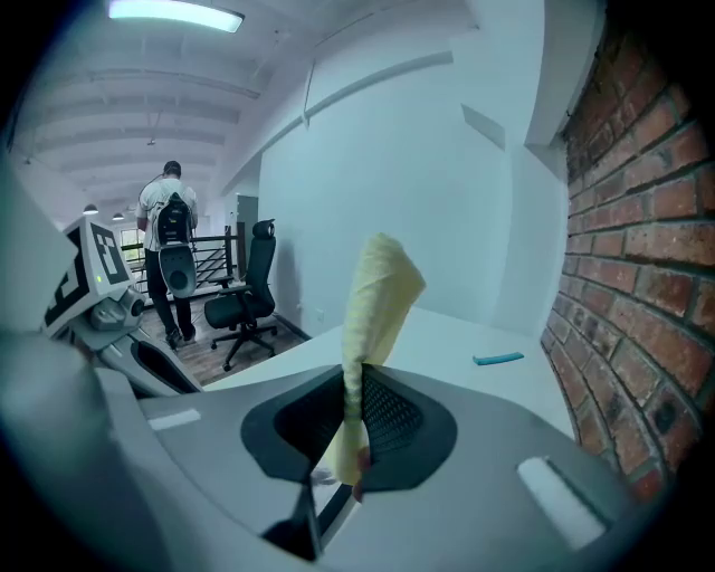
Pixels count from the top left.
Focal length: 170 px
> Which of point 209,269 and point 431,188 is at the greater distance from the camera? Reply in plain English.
Point 209,269 lies farther out.
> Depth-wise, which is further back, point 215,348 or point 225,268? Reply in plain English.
That's point 225,268.
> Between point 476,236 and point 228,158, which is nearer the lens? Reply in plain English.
Point 476,236 is closest.
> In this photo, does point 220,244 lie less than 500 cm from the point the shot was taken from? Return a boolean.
true
